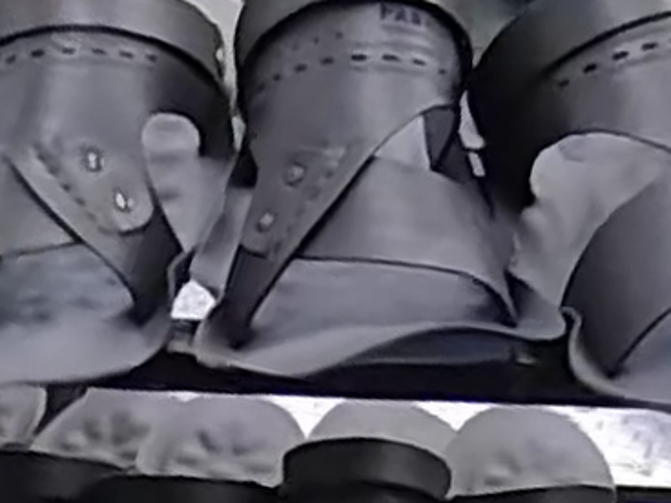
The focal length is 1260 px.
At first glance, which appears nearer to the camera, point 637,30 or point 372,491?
point 637,30

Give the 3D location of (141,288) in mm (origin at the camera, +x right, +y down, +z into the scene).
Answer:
(-66, 13, 434)

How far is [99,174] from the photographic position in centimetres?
44.3

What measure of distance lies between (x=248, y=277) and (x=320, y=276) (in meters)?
0.028

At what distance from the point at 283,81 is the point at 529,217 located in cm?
10.6

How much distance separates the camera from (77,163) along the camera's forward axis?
443mm

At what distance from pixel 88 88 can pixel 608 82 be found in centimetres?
18.4

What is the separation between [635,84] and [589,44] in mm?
22

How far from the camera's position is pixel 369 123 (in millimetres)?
418

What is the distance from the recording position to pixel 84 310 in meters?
0.441

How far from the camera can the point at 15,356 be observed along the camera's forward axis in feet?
1.321

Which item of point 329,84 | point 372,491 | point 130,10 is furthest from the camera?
point 372,491

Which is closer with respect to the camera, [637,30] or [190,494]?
[637,30]

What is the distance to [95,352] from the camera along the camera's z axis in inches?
16.29

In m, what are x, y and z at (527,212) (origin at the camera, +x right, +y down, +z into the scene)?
(0.073, -0.015, 0.473)

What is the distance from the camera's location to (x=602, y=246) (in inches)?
15.69

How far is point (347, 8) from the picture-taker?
1.450 feet

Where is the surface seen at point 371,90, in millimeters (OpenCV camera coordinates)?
(12, -55, 426)

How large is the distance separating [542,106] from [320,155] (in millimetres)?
81

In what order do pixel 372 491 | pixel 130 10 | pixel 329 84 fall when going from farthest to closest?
pixel 372 491, pixel 130 10, pixel 329 84

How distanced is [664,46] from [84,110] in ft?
0.664

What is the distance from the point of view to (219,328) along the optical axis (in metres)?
0.406

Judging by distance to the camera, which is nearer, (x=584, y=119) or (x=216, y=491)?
(x=584, y=119)
